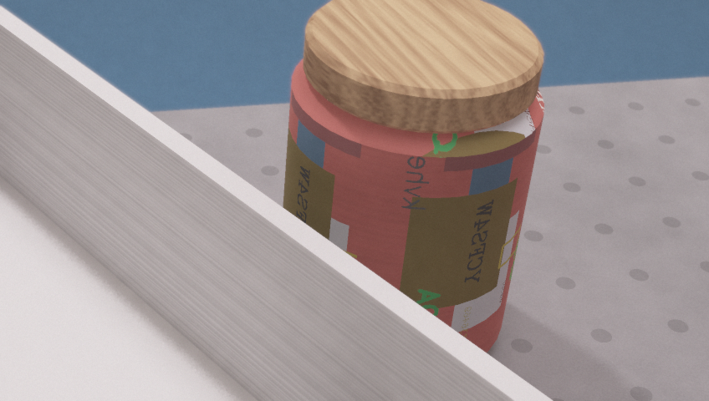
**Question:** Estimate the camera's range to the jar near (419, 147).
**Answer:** Somewhere near 37 cm.

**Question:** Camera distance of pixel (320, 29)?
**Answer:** About 38 cm.

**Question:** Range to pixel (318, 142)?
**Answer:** Roughly 38 cm from the viewpoint.

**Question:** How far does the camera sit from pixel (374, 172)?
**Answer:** The depth is 37 cm.

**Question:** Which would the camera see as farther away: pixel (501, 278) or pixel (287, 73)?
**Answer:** The farther one is pixel (287, 73).

